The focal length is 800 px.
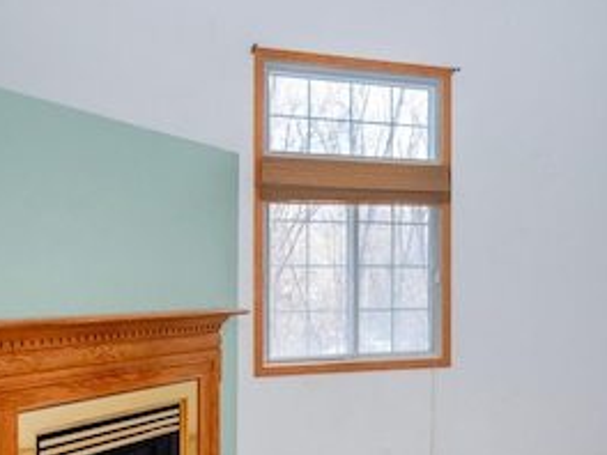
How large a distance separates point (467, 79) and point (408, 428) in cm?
216

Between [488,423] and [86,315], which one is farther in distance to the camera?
[488,423]

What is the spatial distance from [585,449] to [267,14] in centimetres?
333

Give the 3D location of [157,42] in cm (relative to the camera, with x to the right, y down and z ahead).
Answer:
(-72, -95, 448)

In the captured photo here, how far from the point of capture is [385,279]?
4.84 meters

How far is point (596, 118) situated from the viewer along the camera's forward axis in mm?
5131

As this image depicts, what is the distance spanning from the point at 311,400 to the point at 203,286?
3.13ft

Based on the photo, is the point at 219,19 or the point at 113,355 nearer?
the point at 113,355

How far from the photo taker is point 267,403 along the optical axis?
14.7ft

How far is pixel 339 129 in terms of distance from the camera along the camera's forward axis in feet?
15.8

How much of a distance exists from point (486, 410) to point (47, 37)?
3.15m

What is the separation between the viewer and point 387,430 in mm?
4658

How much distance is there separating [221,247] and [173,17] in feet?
4.07

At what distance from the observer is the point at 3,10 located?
4303 mm

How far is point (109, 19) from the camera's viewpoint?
174 inches

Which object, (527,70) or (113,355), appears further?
(527,70)

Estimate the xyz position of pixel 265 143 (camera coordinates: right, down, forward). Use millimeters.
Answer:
(-184, -458, 4631)

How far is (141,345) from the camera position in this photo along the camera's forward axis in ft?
12.1

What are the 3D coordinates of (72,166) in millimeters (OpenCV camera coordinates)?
(-893, -233, 3492)

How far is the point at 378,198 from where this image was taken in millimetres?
4700

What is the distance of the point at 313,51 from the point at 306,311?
1475 mm
